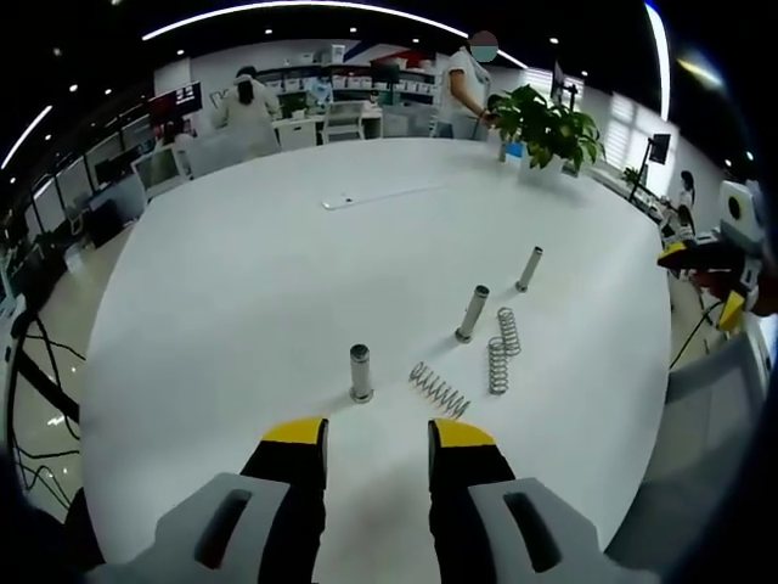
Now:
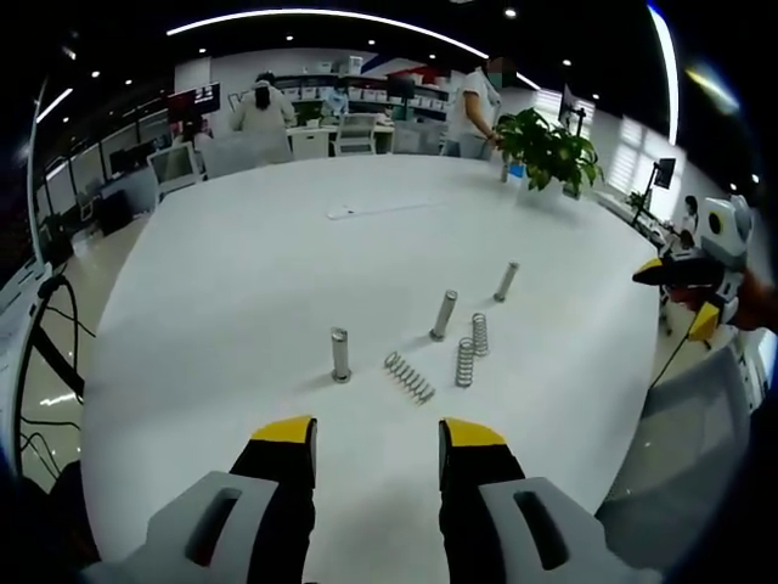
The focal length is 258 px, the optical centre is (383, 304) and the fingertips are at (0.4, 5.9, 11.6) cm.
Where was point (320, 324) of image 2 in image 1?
[330, 333]
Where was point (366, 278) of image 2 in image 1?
[375, 274]
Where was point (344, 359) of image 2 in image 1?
[365, 378]
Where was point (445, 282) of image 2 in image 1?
[462, 273]
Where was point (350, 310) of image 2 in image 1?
[362, 314]
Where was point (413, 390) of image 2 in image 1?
[445, 403]
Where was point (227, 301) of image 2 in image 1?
[223, 311]
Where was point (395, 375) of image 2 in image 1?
[423, 388]
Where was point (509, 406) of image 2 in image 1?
[547, 411]
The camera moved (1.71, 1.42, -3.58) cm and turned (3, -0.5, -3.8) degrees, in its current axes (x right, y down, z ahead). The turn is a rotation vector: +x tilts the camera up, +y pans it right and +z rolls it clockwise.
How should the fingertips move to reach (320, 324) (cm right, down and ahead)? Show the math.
In image 1: (330, 333)
Lens distortion: small
Without the rotation = (330, 333) rotated by (-3, 0.5, 3.8) degrees = (330, 343)
Disparity in y = 343 - 324 = 19 px
Pixels from centre = 343 - 304 = 39 px
Depth = (focal length * move down - pixels from centre * move ahead) / disparity = (258 * 1.42 - 39 * (-3.58)) / 19 = (366.36 - (-139.62)) / 19 = 505.98 / 19 = 26.6 cm
Right of the camera ≈ -6.7 cm
Down from the camera ≈ 2.1 cm
Offset = (right, down, depth) - fingertips = (-6.7, 2.1, 26.6) - (0.4, 5.9, 11.6) = (-7.1, -3.8, 15.0) cm
If I closed now, would that point be between the fingertips? no
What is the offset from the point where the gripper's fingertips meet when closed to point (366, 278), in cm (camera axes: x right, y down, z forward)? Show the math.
In image 1: (375, 274)
Lens distortion: small
Without the rotation = (375, 274) rotated by (-3, 0.5, 3.8) degrees = (379, 287)
Disparity in x = 379 - 366 = 13 px
Pixels from centre = 379 - 383 = -4 px
Depth = (focal length * move right - pixels from centre * move ahead) / disparity = (258 * 1.71 - (-4) * (-3.58)) / 13 = (441.18 - 14.32) / 13 = 426.86 / 13 = 32.8 cm
Right of the camera = (x - centre x) * depth / focal length = (366 - 383) * 32.8 / 258 = -2.2 cm
Down from the camera = (y - centre y) * depth / focal length = (278 - 304) * 32.8 / 258 = -3.3 cm
Offset = (right, down, depth) - fingertips = (-2.2, -3.3, 32.8) - (0.4, 5.9, 11.6) = (-2.6, -9.2, 21.2) cm
If I closed now, would that point be between the fingertips? no
